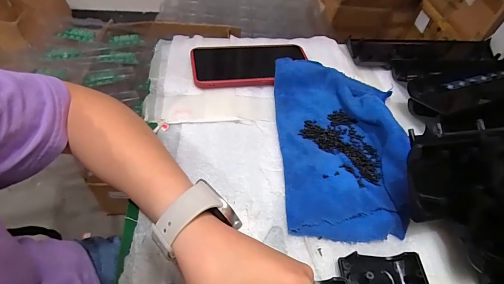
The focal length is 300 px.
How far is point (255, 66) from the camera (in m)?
0.418
